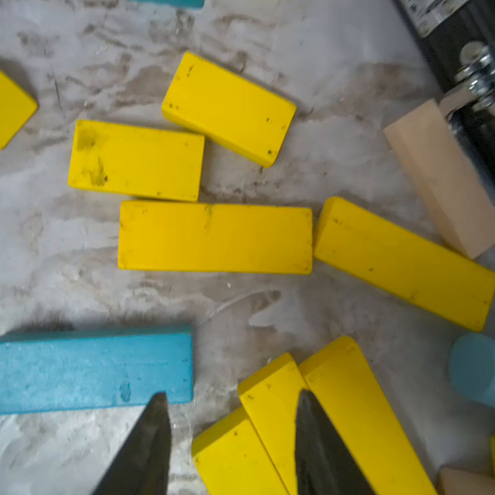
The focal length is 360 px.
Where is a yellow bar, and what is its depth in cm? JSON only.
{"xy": [189, 237], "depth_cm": 16.8}
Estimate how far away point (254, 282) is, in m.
0.184
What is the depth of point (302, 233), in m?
0.173
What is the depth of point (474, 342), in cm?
17.4
